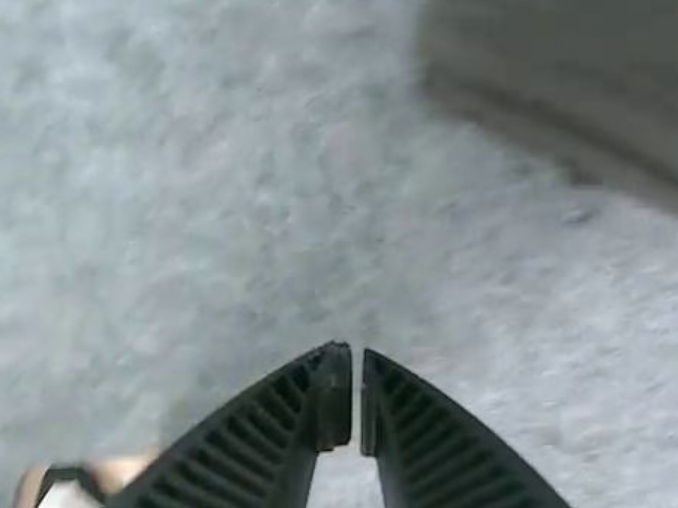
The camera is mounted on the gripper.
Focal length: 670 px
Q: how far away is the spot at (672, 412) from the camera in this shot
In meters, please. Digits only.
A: 0.244
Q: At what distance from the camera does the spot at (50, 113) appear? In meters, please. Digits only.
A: 0.219
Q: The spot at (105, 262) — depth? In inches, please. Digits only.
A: 9.3
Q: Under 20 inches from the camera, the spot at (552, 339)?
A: yep
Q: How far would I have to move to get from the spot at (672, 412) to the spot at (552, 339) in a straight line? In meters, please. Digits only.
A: 0.057
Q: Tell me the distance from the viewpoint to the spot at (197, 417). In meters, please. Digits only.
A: 0.258
